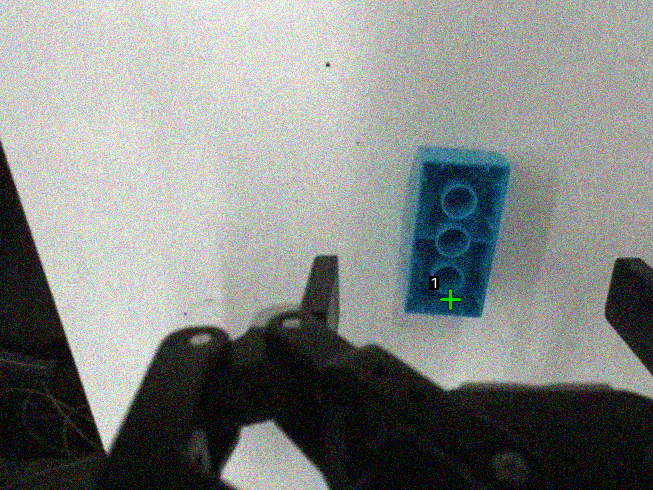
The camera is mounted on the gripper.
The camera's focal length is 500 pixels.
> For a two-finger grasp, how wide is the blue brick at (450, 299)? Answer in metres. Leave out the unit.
0.034
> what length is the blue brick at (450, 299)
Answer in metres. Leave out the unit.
0.068
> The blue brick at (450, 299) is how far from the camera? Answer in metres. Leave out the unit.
0.209
